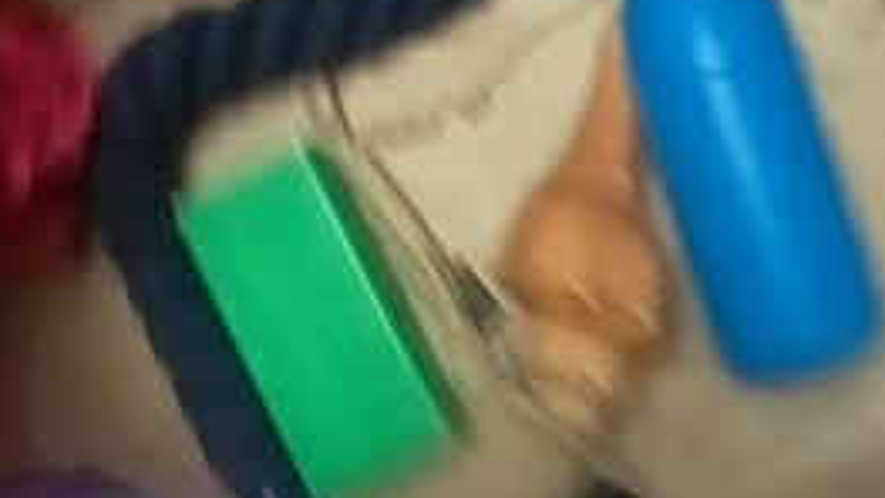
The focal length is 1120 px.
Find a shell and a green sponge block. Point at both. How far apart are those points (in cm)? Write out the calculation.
Shell: pixel (593, 247), depth ≈ 20.1 cm
Green sponge block: pixel (324, 331), depth ≈ 20.4 cm
Offset in the image plane ≈ 5.2 cm
Depth offset = 20.4 − 20.1 = 0.3 cm
Straight-line distance = √(offset in the image plane² + depth offset²) = √(5.2² + 0.3²) = 5.2 cm
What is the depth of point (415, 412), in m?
0.20
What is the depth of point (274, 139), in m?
0.23
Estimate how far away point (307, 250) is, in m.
0.20
